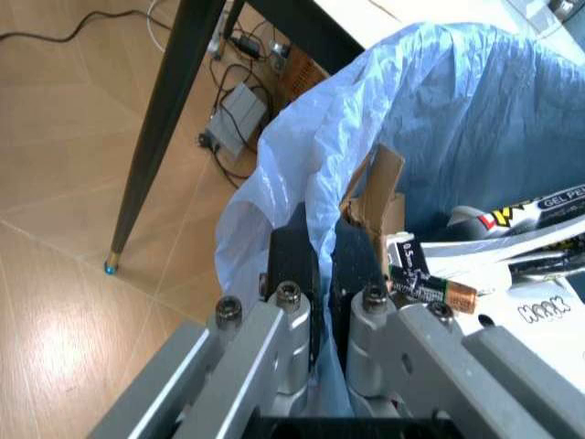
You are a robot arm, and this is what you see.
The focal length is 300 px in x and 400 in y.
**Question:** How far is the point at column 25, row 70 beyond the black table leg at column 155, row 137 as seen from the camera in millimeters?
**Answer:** 343

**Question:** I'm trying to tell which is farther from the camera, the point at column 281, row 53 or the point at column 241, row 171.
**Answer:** point at column 281, row 53

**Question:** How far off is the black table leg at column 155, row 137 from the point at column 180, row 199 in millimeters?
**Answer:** 474

